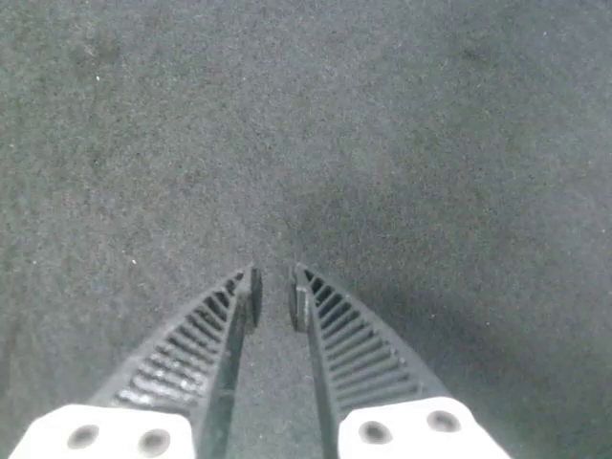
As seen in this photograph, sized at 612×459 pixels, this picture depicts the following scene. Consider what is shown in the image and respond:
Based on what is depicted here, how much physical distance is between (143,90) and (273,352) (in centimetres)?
11.7

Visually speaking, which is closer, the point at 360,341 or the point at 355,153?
the point at 360,341

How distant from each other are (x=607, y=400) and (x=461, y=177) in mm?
92

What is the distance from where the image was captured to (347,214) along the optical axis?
165mm

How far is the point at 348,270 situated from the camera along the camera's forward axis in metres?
0.161

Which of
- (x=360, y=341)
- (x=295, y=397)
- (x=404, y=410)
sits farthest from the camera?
(x=295, y=397)

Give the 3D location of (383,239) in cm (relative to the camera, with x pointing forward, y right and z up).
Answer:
(16.3, 3.1, -0.6)

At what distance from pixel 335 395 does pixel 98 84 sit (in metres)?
0.160

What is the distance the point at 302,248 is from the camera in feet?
0.536

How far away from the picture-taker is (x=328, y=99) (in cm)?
17.5

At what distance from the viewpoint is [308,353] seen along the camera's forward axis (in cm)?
15.5

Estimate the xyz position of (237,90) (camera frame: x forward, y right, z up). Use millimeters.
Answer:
(177, -25, 54)

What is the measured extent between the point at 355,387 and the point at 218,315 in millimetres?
40

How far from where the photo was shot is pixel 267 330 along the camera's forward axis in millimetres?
158

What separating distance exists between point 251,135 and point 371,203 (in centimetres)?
5.5

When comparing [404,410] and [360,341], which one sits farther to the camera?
[360,341]

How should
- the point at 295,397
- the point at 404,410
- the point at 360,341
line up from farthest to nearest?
the point at 295,397 → the point at 360,341 → the point at 404,410

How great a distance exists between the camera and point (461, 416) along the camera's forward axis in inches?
3.03

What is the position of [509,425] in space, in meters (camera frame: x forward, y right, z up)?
(0.149, 0.071, -0.069)

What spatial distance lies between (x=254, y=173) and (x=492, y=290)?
99mm

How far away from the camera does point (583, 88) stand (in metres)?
0.171

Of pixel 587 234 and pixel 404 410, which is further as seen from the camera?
pixel 587 234

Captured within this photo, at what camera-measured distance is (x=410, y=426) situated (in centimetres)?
7.5
